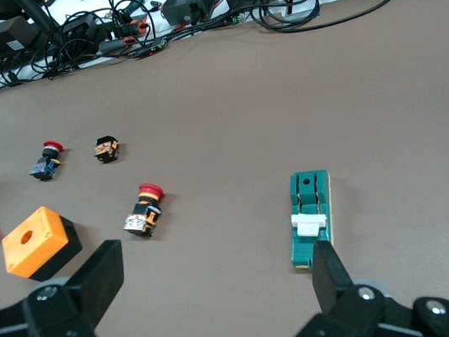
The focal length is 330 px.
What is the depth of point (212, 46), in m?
0.731
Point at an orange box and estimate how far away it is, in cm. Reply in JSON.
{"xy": [44, 242], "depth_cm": 47.0}
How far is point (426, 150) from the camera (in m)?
0.410
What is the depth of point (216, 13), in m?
0.814
